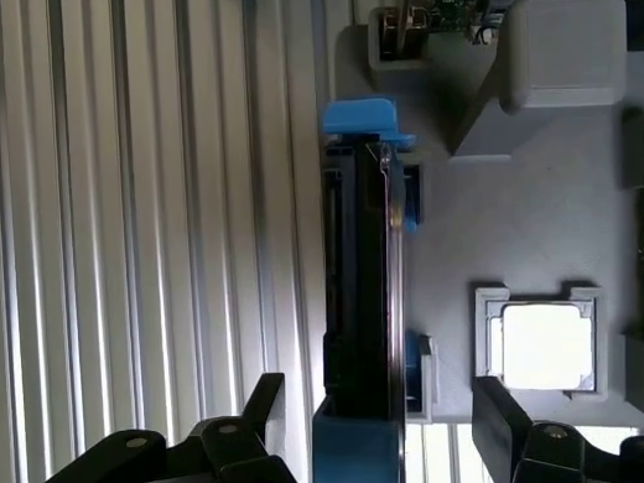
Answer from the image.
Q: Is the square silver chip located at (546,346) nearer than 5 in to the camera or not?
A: no
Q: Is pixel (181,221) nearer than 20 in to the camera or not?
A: yes
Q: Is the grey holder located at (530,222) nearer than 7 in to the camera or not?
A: no
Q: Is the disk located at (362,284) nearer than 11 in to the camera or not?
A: yes
